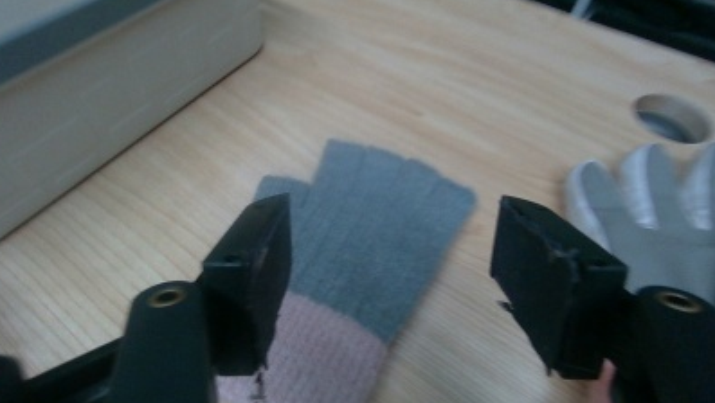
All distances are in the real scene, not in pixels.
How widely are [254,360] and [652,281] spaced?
16.9cm

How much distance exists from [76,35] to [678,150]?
0.348 meters

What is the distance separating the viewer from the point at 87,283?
7.55 inches

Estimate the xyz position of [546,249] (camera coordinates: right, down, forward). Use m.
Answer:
(0.037, 0.009, 0.077)

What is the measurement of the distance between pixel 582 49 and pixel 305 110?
0.232 m

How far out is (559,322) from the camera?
0.237ft

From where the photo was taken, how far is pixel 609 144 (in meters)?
0.257

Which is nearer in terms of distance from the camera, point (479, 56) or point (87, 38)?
point (87, 38)

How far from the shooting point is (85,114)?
0.669 feet

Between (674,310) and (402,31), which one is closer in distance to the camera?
(674,310)

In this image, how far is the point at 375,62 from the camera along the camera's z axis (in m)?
0.300

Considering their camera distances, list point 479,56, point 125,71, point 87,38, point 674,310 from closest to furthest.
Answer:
point 674,310
point 87,38
point 125,71
point 479,56

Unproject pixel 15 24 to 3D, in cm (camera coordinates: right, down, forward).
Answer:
(-14.1, -7.3, 16.0)

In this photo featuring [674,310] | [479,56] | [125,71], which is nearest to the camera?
[674,310]

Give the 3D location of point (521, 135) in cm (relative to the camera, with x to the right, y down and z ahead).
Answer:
(10.8, -4.3, 25.9)

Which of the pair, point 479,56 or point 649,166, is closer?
point 649,166

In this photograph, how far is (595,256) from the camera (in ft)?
0.231

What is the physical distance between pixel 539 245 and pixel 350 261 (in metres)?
0.119

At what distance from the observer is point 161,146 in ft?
0.802

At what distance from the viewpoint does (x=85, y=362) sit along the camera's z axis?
63mm

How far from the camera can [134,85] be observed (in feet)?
0.720

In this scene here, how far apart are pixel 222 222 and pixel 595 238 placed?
0.623 ft

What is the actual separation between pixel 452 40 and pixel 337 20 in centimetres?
9.8
